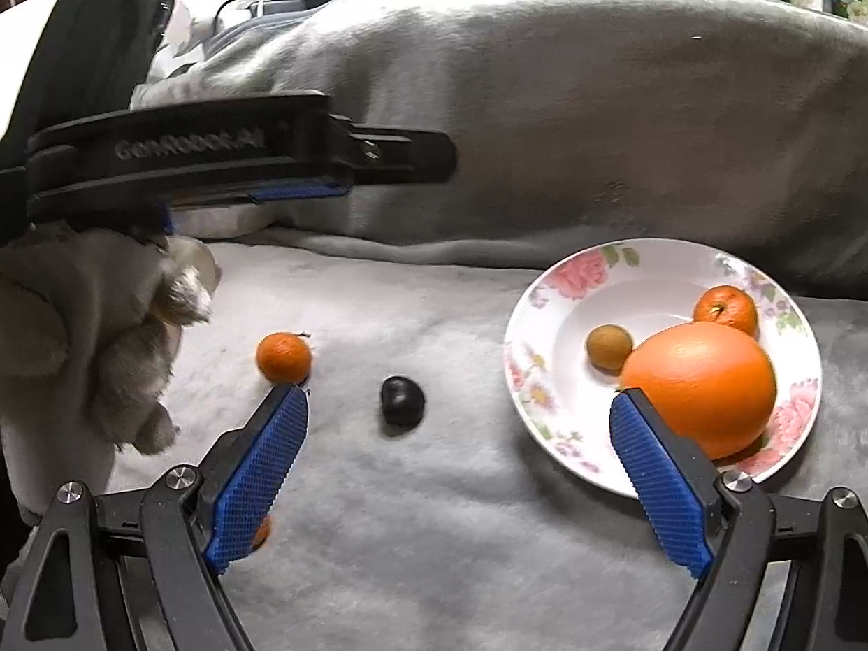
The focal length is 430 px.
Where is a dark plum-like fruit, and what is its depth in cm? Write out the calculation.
Location: (402, 400)
Edge pixels: (380, 404), (425, 404)
Span in the image = 425 - 380 = 45 px
Actual span ~ 2.4 cm
Depth = focal length * actual span / span in the image = 430 * 2.4 / 45 = 22.9 cm
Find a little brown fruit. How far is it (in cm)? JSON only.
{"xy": [608, 347], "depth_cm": 21.8}
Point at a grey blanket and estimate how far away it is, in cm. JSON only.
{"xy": [453, 568], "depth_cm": 15.8}
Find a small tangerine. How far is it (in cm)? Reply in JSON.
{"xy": [727, 309], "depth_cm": 20.1}
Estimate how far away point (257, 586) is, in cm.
15.3
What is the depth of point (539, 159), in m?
0.269
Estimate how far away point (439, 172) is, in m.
0.141
